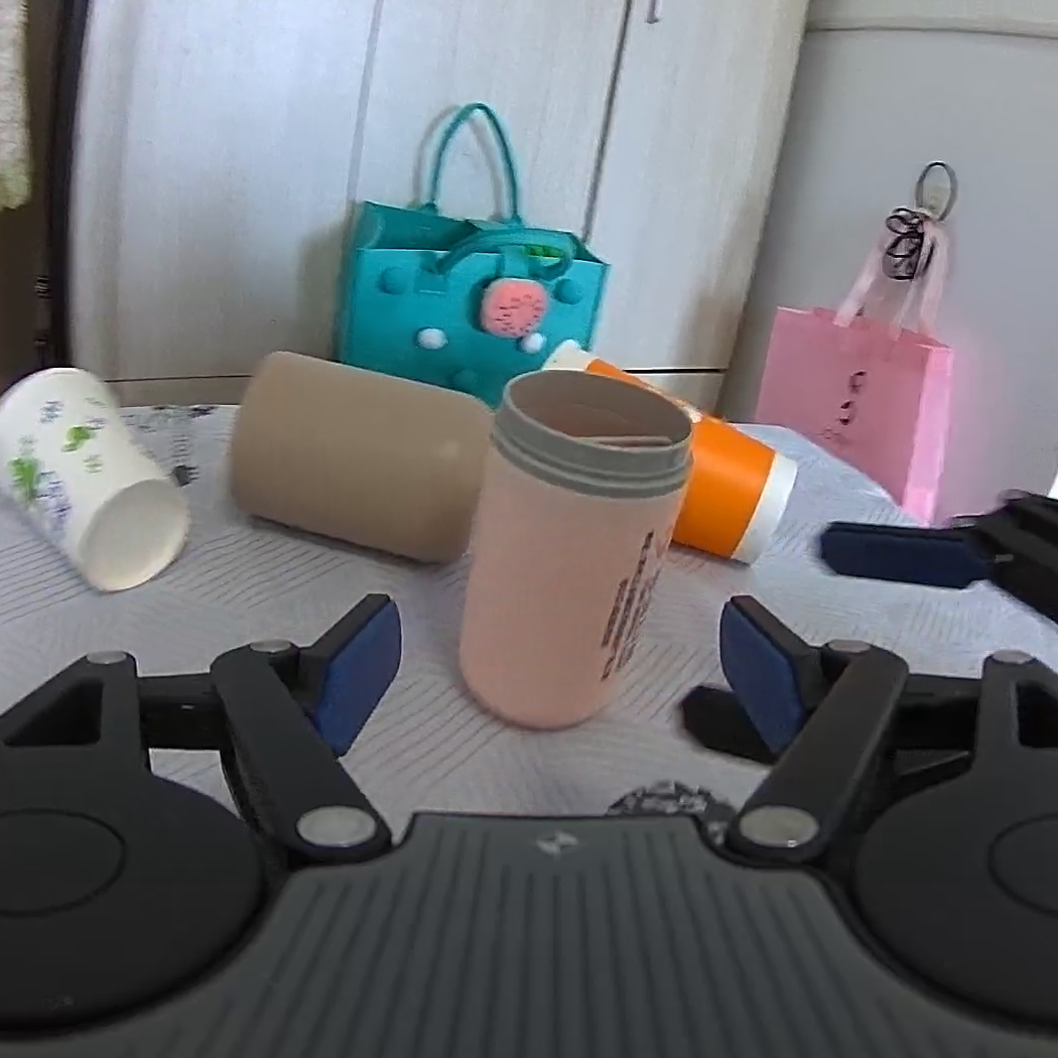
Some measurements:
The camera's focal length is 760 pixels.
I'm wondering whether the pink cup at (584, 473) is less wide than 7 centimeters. yes
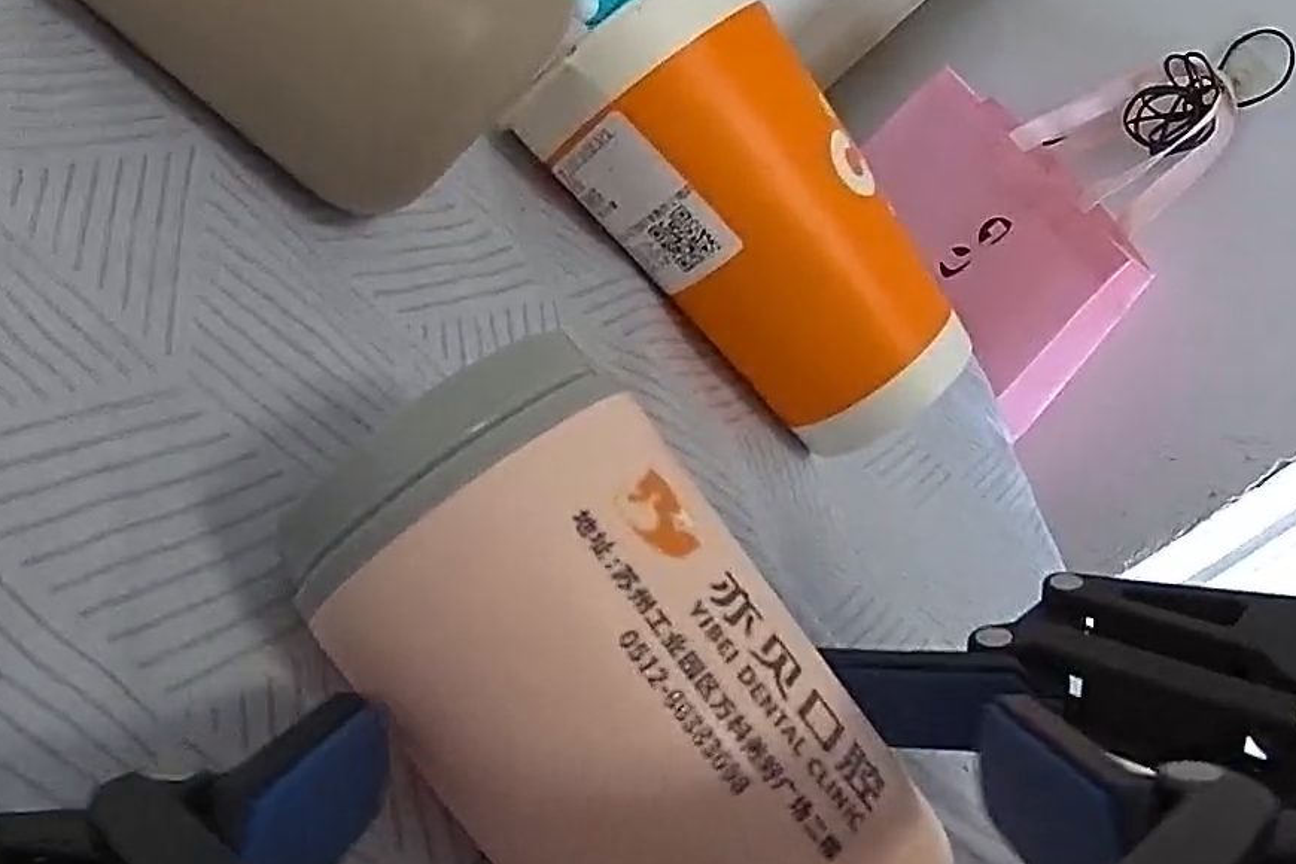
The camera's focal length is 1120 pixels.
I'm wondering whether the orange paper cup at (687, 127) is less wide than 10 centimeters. yes
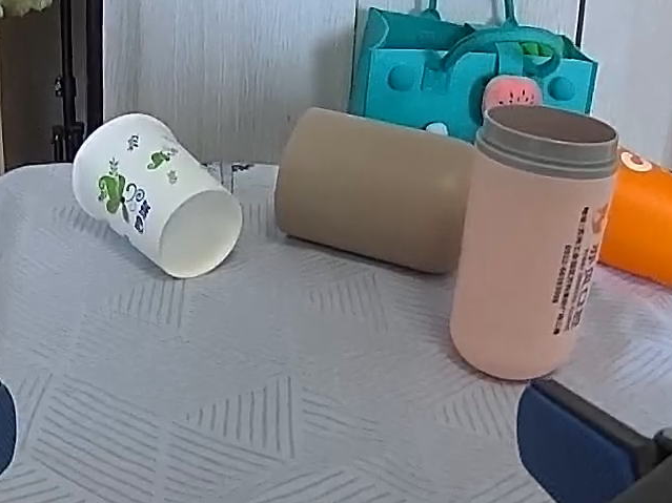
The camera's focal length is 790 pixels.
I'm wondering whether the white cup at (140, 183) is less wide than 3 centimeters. no
